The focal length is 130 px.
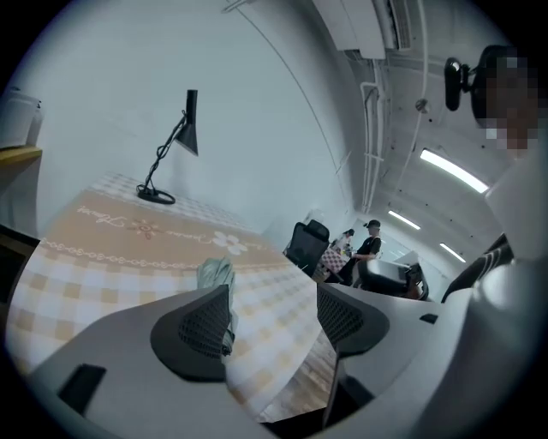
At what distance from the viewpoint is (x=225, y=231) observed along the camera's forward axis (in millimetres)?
654

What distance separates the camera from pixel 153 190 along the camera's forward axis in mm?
478

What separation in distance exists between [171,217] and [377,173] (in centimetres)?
326.2

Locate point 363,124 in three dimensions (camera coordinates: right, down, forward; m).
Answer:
(1.910, -2.032, 2.044)

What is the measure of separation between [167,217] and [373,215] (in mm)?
5523

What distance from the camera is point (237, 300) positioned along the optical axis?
29.8 centimetres

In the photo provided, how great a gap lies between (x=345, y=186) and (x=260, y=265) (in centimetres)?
310.0

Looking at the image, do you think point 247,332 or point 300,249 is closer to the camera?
point 247,332

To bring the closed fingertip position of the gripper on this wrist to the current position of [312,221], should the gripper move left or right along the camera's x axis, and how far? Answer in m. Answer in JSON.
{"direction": "right", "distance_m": 0.446}

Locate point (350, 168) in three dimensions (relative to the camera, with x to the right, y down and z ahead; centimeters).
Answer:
(177.1, -119.4, 259.9)

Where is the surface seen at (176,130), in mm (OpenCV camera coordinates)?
(-412, -383, 409)

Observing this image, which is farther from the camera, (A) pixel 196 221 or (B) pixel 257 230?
(B) pixel 257 230

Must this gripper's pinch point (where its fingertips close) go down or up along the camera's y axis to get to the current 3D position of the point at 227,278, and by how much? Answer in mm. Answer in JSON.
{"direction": "down", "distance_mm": 79}

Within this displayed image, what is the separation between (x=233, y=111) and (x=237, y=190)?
0.621 meters

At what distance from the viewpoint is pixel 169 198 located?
58.0cm

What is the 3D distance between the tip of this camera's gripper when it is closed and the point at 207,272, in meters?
0.231

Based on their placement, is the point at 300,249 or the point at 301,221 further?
the point at 301,221

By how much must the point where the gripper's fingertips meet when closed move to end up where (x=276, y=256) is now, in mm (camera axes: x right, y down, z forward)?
(8, 156, 618)

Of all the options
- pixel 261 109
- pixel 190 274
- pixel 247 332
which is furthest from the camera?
pixel 261 109

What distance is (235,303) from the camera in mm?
284

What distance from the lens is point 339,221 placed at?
381.9cm

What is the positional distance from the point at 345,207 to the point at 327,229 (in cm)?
266.0

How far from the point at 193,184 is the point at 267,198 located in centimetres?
74.7

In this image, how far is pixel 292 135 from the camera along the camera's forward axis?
1.178 metres

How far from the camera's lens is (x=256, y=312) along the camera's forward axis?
0.959ft

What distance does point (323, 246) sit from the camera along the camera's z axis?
1.437 meters

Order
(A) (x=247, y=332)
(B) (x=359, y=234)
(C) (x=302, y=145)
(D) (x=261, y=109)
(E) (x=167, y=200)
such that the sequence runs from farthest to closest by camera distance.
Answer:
(B) (x=359, y=234) → (C) (x=302, y=145) → (D) (x=261, y=109) → (E) (x=167, y=200) → (A) (x=247, y=332)
